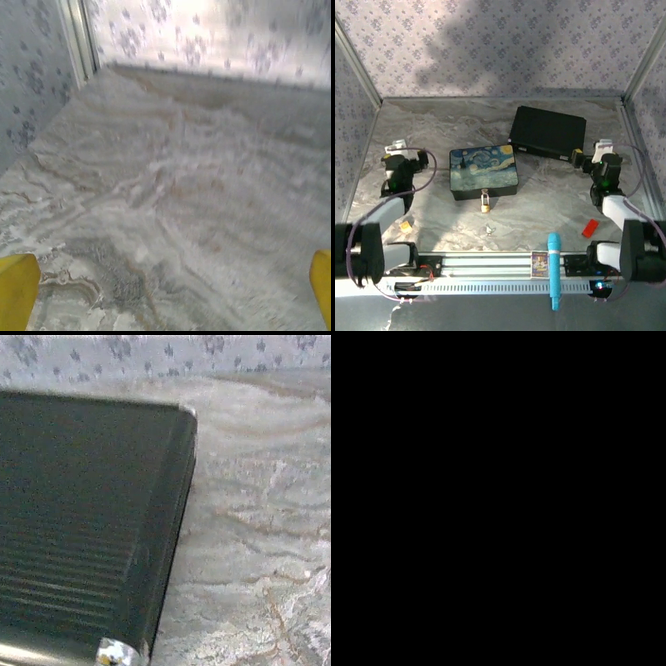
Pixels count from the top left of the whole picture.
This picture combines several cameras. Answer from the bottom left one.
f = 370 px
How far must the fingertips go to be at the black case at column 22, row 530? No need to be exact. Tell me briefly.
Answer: 135 mm in a straight line.
